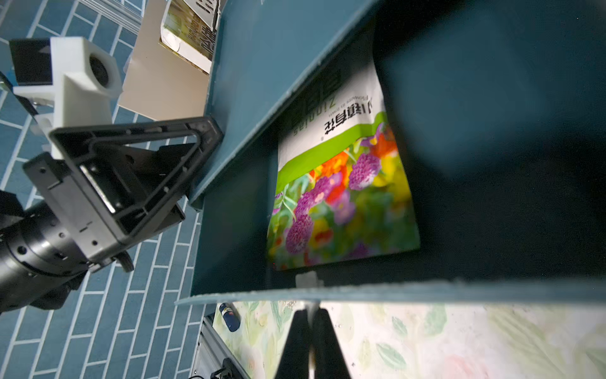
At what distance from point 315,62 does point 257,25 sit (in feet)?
0.294

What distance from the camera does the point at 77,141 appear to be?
11.9 cm

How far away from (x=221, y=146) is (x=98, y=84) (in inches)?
4.54

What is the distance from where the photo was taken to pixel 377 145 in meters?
0.099

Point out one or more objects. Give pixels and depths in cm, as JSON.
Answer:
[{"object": "green-white seed bag", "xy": [345, 197], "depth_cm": 10.6}]

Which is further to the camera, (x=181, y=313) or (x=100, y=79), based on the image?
(x=181, y=313)

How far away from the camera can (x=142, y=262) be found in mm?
583

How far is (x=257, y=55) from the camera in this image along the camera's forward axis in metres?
0.121

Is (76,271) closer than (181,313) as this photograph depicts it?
Yes

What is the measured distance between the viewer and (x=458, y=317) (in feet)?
0.673

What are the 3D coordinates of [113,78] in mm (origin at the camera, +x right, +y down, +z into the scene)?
(-155, -88, 171)

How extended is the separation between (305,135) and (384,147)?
60 mm

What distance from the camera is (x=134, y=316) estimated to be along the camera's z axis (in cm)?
56.7

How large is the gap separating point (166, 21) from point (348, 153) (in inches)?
17.27

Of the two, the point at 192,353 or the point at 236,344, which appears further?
the point at 192,353

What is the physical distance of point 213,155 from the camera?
137 millimetres

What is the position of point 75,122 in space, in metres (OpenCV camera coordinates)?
(-0.155, -0.046, 0.143)

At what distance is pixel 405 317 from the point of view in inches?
9.45
